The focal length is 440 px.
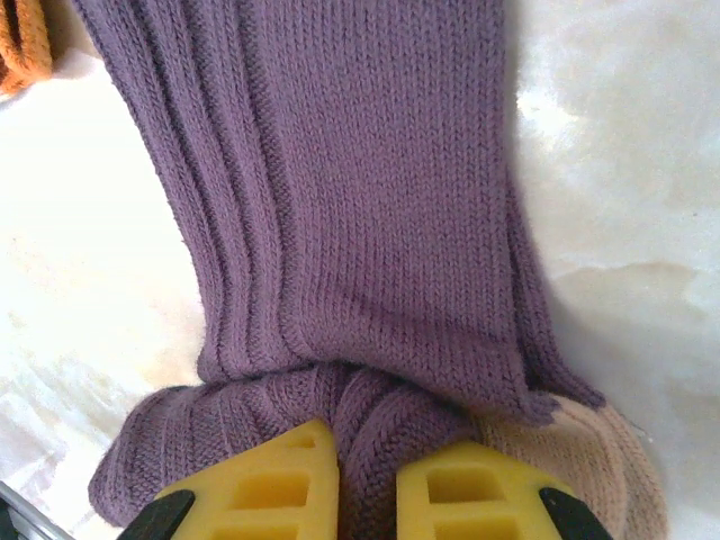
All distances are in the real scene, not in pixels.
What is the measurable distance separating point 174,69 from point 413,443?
8.6 cm

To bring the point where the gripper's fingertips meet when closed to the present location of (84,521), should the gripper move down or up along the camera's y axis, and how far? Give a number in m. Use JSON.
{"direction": "down", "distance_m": 0.104}

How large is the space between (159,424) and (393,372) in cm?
5.9

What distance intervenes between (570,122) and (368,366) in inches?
2.20

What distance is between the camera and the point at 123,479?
9.6cm

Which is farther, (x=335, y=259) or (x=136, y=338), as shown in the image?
(x=136, y=338)

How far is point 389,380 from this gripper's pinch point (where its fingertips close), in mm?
19

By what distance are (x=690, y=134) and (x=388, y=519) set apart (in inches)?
2.85

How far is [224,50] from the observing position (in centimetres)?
8.5

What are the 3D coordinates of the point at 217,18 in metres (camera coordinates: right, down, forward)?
(-0.027, -0.049, 0.083)

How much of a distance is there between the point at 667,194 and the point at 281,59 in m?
0.068

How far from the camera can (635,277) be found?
0.242 ft

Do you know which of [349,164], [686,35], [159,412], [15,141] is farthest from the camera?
[15,141]

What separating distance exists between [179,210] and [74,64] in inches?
2.31

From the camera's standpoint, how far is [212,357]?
0.113 meters

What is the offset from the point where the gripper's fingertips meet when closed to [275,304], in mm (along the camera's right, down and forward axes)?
(-19, -29, 5)

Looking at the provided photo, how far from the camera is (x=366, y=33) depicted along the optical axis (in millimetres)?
71

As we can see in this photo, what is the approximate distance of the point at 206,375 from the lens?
0.117 metres

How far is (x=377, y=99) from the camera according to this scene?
0.244ft

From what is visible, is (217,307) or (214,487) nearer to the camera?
(214,487)

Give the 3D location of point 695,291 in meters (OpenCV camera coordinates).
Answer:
(0.054, 0.003, 0.070)

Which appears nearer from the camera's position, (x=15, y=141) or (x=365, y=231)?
(x=365, y=231)

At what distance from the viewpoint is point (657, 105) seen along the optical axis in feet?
0.211

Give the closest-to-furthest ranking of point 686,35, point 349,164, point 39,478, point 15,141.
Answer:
point 686,35, point 349,164, point 15,141, point 39,478

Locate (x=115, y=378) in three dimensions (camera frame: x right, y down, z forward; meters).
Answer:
(-0.096, 0.041, 0.172)

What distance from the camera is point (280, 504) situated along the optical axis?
7.1 centimetres

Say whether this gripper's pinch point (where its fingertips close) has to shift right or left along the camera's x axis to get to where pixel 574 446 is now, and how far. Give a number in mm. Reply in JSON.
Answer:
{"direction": "right", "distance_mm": 37}
